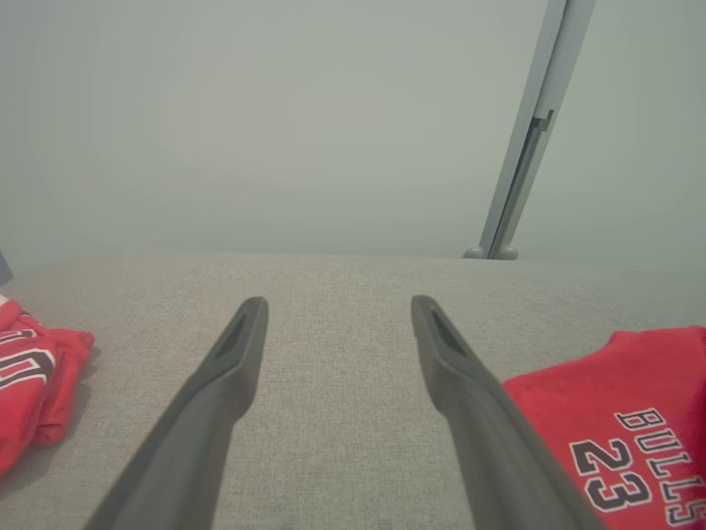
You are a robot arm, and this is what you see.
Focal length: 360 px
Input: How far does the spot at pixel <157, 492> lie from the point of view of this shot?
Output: 52 millimetres
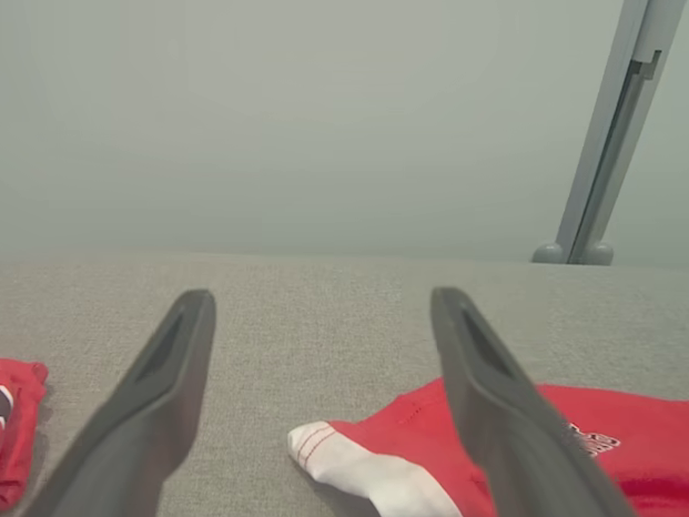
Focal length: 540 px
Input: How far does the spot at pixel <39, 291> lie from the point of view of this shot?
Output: 395 millimetres
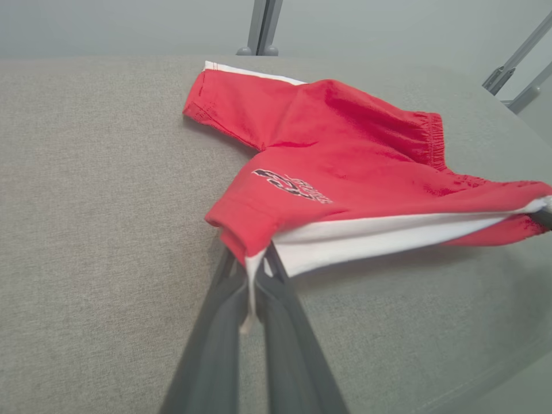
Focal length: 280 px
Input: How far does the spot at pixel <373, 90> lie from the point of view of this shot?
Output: 450 millimetres
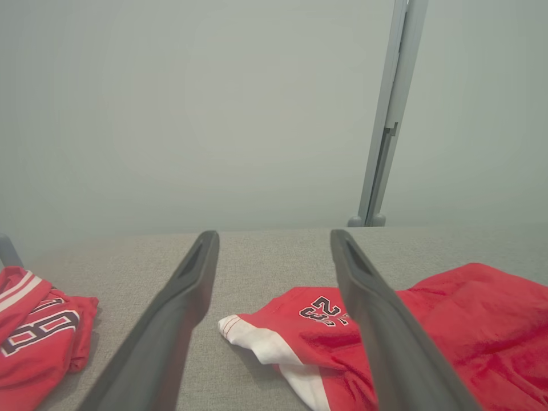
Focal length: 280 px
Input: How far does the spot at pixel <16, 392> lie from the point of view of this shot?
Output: 201 millimetres
